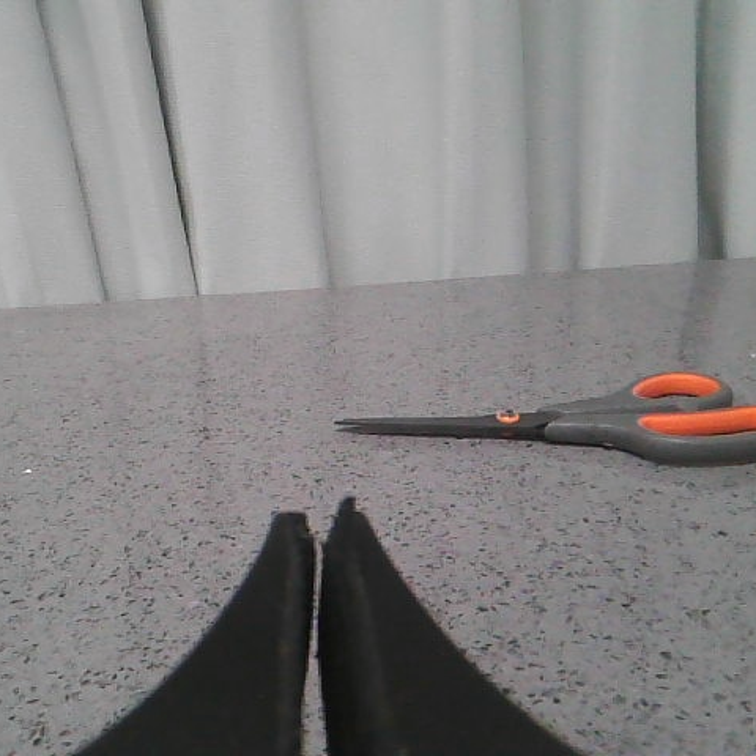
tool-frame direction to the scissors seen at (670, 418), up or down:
down
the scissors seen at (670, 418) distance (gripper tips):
27.4 centimeters
